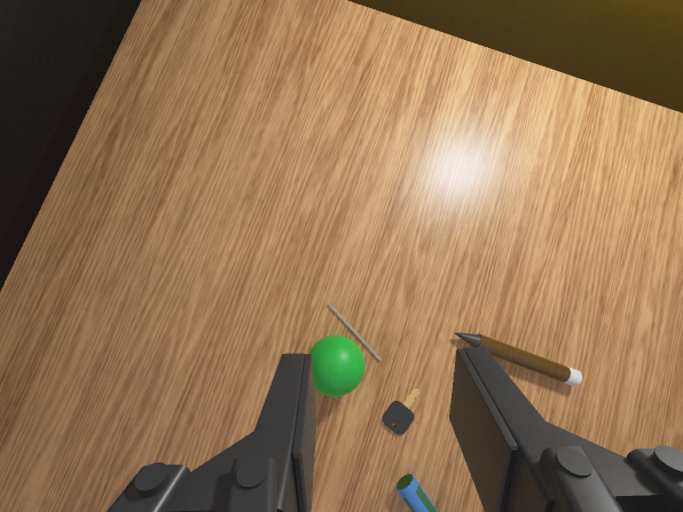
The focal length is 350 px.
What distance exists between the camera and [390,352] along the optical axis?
36.9 centimetres

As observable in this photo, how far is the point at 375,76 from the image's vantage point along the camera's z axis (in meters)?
0.415

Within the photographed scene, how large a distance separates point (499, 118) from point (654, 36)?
0.736 ft

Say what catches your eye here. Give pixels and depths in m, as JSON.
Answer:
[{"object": "key", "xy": [400, 414], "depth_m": 0.358}, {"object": "marker", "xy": [524, 359], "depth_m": 0.358}, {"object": "ball", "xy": [337, 365], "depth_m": 0.310}, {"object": "battery", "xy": [421, 505], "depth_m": 0.330}]

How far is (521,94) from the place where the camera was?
42.0cm

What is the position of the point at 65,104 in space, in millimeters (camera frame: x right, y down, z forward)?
(-354, -194, 450)

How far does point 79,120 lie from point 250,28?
271mm

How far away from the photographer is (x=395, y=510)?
1.140 ft

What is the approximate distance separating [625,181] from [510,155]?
0.451ft

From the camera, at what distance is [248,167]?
0.392 metres

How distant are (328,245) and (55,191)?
0.300 metres

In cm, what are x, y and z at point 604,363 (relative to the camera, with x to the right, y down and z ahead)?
(28.4, 11.6, 37.8)

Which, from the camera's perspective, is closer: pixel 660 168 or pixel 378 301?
pixel 378 301

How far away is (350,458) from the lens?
0.353 meters

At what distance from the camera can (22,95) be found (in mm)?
394

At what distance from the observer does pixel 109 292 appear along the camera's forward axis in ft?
1.198

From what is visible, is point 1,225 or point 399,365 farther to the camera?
point 1,225
